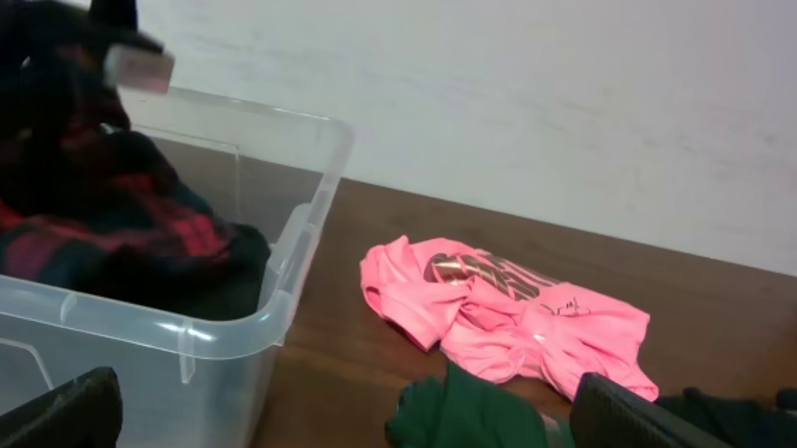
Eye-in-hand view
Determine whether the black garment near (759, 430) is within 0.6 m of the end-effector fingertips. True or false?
True.
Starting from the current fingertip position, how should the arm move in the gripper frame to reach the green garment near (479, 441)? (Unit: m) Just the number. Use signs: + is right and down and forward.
+0.069, +0.122, +0.100
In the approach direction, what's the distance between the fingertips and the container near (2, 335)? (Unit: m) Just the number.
0.079
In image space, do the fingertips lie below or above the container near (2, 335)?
Below.
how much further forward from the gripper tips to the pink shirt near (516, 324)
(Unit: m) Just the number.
0.215
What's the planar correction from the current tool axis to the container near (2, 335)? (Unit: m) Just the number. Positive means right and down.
-0.140, +0.041
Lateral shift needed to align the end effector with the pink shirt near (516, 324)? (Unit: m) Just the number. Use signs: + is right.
+0.127
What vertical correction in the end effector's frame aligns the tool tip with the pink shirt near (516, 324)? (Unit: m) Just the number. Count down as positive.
+0.129
